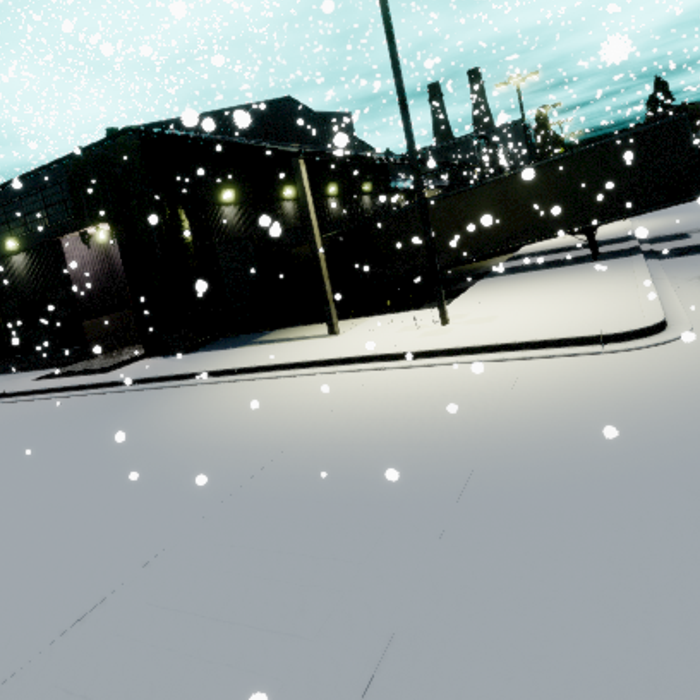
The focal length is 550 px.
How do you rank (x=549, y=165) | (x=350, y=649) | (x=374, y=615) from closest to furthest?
(x=350, y=649), (x=374, y=615), (x=549, y=165)

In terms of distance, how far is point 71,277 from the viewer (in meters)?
20.3

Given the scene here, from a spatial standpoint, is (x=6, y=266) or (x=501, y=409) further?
(x=6, y=266)

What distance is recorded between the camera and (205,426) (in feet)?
35.2

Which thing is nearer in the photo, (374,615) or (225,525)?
(374,615)

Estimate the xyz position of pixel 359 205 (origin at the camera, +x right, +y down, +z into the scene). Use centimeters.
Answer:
(42, -910, 3387)

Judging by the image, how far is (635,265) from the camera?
58.9 ft

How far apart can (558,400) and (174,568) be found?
594 cm

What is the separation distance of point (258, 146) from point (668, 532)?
540 inches

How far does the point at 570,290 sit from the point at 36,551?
14.3 meters

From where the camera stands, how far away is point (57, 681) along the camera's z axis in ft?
14.7

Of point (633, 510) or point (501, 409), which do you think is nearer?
point (633, 510)

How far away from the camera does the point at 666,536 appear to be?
5.21 metres

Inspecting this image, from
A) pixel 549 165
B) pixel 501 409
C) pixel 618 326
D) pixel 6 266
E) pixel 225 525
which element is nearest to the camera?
pixel 225 525

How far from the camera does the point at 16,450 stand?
457 inches

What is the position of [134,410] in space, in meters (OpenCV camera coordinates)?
(-5.35, 1.48, 13.10)

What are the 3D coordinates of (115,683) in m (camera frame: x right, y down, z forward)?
(-1.89, 2.64, 4.37)

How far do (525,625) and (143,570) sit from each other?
12.7 feet

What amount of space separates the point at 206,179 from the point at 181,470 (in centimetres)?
1513

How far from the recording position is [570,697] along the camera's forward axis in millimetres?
3768

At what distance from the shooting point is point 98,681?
4410 millimetres

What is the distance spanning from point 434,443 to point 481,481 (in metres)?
1.35

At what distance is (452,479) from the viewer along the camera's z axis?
6842 mm
